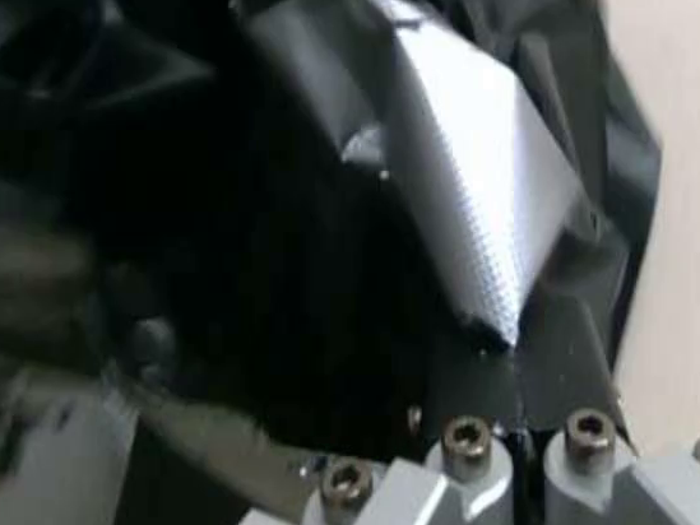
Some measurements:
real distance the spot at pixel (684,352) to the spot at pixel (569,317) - 18.1 centimeters
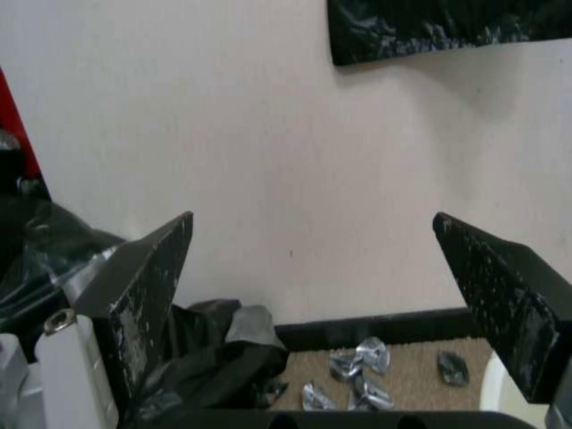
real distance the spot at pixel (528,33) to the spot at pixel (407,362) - 40.3 centimeters
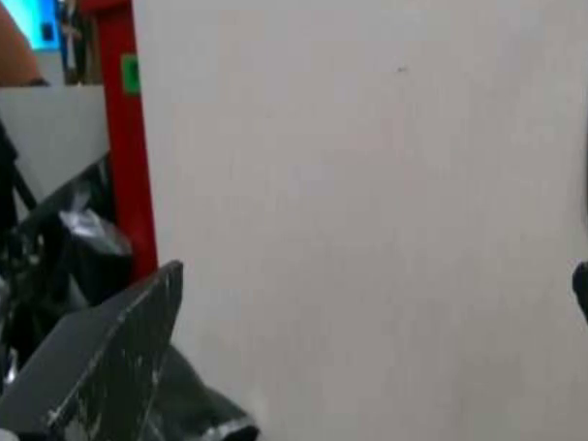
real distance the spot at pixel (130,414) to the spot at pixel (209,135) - 41.6 centimeters
